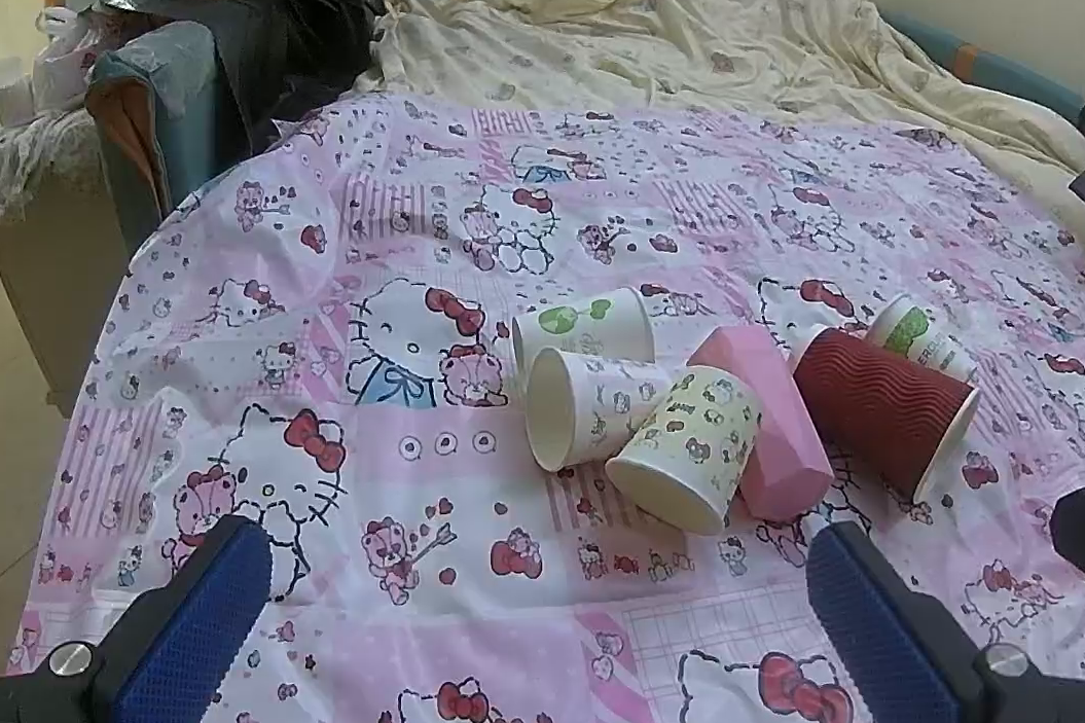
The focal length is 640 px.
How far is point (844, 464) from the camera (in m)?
0.390
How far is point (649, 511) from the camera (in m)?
0.346
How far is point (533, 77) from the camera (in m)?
1.061
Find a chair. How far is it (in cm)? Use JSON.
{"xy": [205, 95], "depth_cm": 52.7}
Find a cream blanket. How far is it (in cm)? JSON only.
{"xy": [688, 33], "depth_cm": 128.6}
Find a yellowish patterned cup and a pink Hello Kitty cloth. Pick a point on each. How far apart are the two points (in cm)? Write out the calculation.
Yellowish patterned cup: pixel (693, 449), depth ≈ 29.8 cm
Pink Hello Kitty cloth: pixel (493, 671), depth ≈ 26.4 cm
Gap across the image ≈ 13.8 cm
Depth gap = 29.8 - 26.4 = 3.4 cm
Distance = √(gap across the image² + depth gap²) = √(13.8² + 3.4²) = 14.2 cm
